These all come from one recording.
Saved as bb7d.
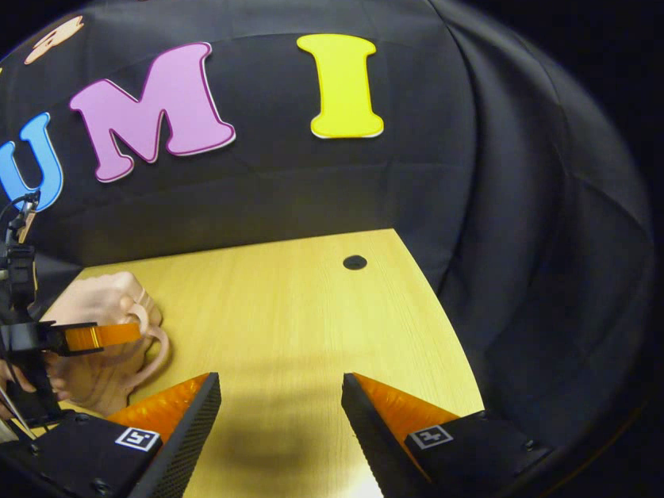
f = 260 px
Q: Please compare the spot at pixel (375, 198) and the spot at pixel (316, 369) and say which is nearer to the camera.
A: The spot at pixel (316, 369).
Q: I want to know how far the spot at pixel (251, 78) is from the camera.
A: About 37.3 cm.
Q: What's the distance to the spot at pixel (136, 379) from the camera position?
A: About 26.8 cm.
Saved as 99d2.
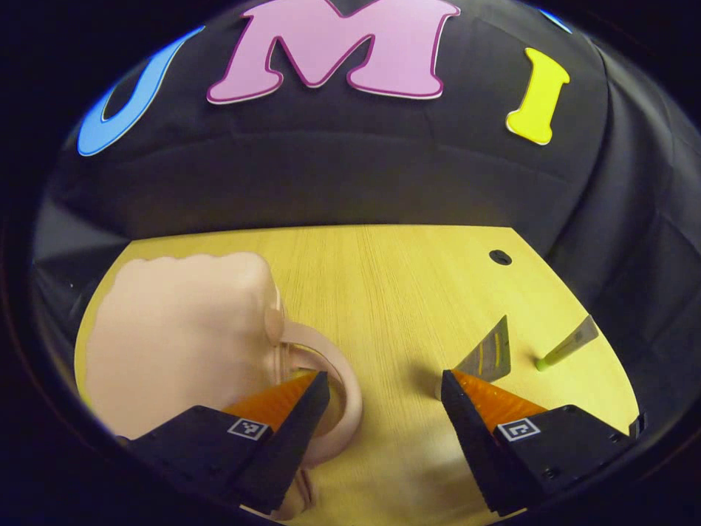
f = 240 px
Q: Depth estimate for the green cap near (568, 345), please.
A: About 17.9 cm.
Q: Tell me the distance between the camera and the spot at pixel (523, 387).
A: About 22.1 cm.
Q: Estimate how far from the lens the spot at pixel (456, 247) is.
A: About 48.4 cm.
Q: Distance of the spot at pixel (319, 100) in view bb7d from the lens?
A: About 43.9 cm.
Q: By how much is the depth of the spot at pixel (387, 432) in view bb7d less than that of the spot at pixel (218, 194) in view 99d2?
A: 32.5 cm.
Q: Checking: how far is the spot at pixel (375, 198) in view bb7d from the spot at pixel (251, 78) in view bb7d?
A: About 42.3 cm.
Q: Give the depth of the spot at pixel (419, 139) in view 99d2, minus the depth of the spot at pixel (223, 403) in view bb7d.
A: 6.8 cm.
